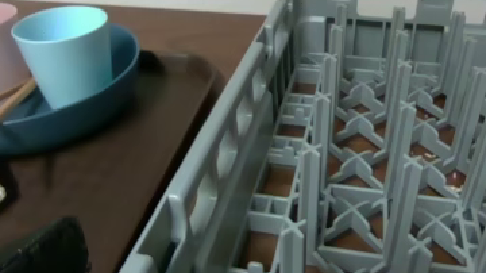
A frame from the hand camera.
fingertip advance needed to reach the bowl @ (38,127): 22.2 cm
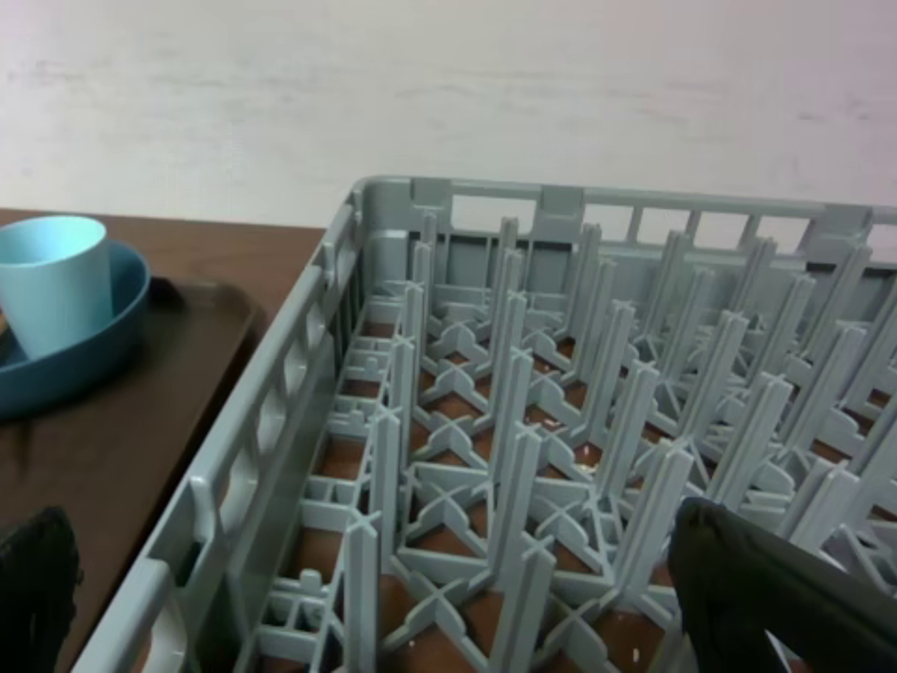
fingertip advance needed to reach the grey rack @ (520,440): 11.7 cm
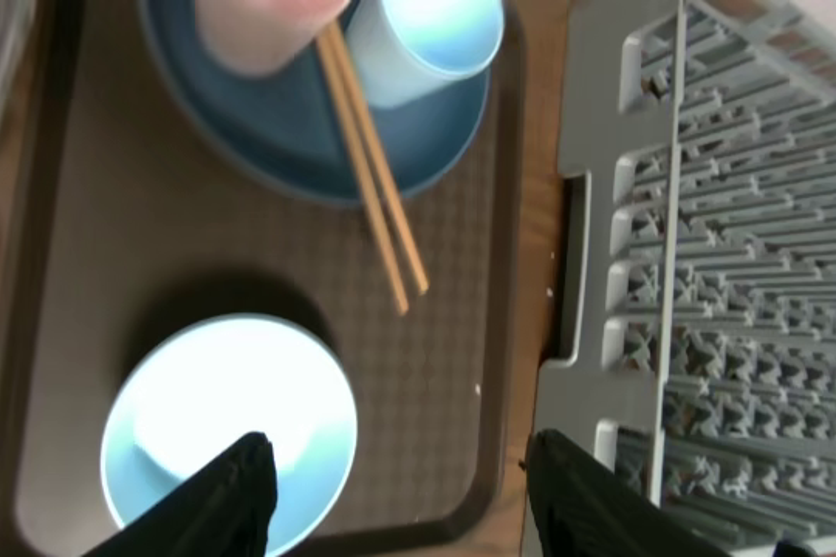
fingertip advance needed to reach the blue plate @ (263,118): 23.9 cm
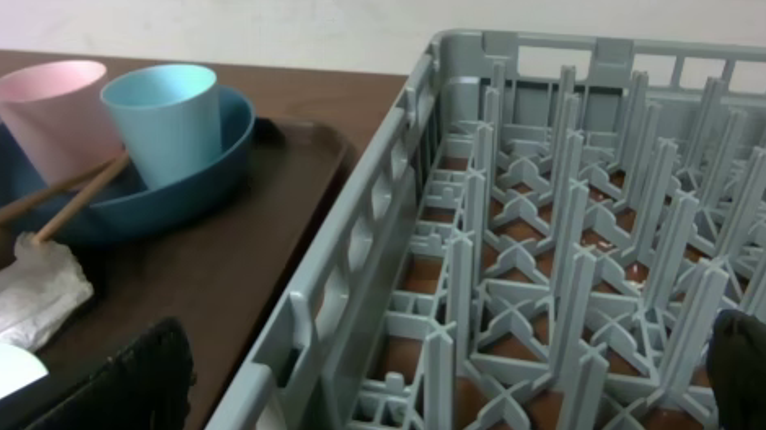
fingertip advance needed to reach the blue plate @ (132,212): 22.2 cm
